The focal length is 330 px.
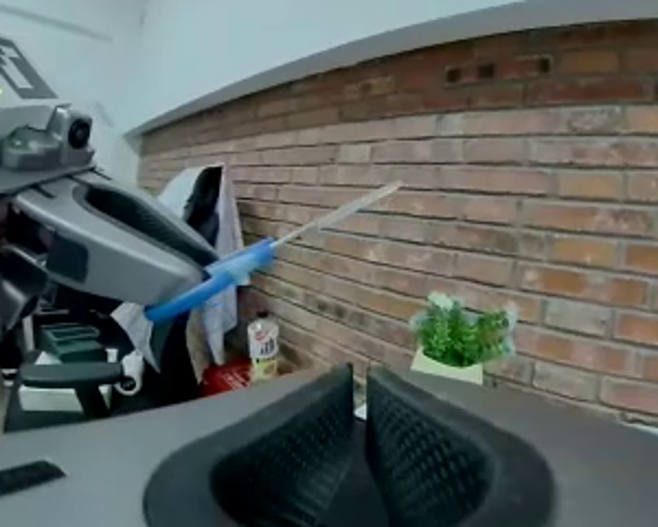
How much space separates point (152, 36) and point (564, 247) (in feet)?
8.506

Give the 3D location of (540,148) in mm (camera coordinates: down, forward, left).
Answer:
(-206, 522, -401)

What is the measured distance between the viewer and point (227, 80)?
103.8 cm

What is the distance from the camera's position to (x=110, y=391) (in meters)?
0.900

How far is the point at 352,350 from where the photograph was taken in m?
0.874

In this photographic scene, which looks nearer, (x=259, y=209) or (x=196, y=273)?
(x=196, y=273)

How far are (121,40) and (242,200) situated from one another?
7.009 ft

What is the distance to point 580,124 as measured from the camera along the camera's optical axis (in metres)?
0.466

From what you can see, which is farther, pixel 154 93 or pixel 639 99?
pixel 154 93

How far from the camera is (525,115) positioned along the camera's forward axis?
53.4cm

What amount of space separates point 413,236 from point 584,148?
1.306 ft

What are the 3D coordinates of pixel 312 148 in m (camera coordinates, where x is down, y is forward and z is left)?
(-0.343, 0.946, 0.053)

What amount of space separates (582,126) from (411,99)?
39.3 centimetres

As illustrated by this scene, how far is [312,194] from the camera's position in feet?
3.122

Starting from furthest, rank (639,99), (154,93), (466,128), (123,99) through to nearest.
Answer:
1. (123,99)
2. (154,93)
3. (466,128)
4. (639,99)

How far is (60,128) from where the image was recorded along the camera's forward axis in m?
0.155

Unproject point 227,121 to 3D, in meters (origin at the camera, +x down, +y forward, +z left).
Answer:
(-0.595, 1.310, 0.452)

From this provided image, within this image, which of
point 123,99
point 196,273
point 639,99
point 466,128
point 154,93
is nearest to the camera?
point 196,273

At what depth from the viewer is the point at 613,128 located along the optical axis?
0.426 m

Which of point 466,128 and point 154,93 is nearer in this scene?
point 466,128

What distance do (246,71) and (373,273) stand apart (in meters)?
0.763

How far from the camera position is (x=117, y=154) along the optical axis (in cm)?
218.9

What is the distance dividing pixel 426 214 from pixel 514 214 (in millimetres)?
193
